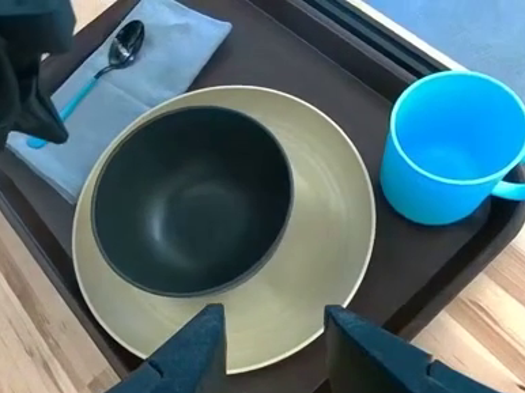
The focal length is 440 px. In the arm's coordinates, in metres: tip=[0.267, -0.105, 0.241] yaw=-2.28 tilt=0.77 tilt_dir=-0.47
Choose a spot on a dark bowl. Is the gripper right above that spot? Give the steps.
Dark bowl: pixel (191, 204)
Going straight down, the gripper lands at: (328, 390)
Error right in the picture ~ -0.103 m
Error up in the picture ~ 0.149 m
Picture right, in the arm's axes = (cos(yaw), sin(yaw)) = (cos(-2.28), sin(-2.28)) = (-0.651, -0.759)
Picture up, in the arm's axes = (-sin(yaw), cos(yaw)) = (0.759, -0.651)
Move = error right * picture right + error up * picture up = -0.103 * (-0.651, -0.759) + 0.149 * (0.759, -0.651) = (0.180, -0.019) m
New position = tip + move = (0.267, -0.105) + (0.180, -0.019) = (0.447, -0.124) m
Distance to move = sqrt(0.180**2 + (-0.019)**2) = 0.181 m
Lined up (within 0.02 m)? 0.181 >= 0.02, so no
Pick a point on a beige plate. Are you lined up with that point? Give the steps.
Beige plate: pixel (340, 204)
Going straight down, the gripper lands at: (328, 390)
Error right in the picture ~ 0.020 m
Error up in the picture ~ 0.144 m
Picture right, in the arm's axes = (cos(yaw), sin(yaw)) = (cos(-2.28), sin(-2.28)) = (-0.651, -0.759)
Picture up, in the arm's axes = (-sin(yaw), cos(yaw)) = (0.759, -0.651)
Move = error right * picture right + error up * picture up = 0.020 * (-0.651, -0.759) + 0.144 * (0.759, -0.651) = (0.096, -0.109) m
New position = tip + move = (0.267, -0.105) + (0.096, -0.109) = (0.363, -0.214) m
Distance to move = sqrt(0.096**2 + (-0.109)**2) = 0.145 m
Lined up (within 0.02 m)? 0.145 >= 0.02, so no
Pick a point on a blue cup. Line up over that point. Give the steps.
Blue cup: pixel (456, 129)
Going straight down, the gripper lands at: (328, 390)
Error right in the picture ~ 0.111 m
Error up in the picture ~ 0.187 m
Picture right, in the arm's axes = (cos(yaw), sin(yaw)) = (cos(-2.28), sin(-2.28)) = (-0.651, -0.759)
Picture up, in the arm's axes = (-sin(yaw), cos(yaw)) = (0.759, -0.651)
Move = error right * picture right + error up * picture up = 0.111 * (-0.651, -0.759) + 0.187 * (0.759, -0.651) = (0.070, -0.206) m
New position = tip + move = (0.267, -0.105) + (0.070, -0.206) = (0.337, -0.311) m
Distance to move = sqrt(0.070**2 + (-0.206)**2) = 0.218 m
Lined up before moving (within 0.02 m)? 0.218 >= 0.02, so no
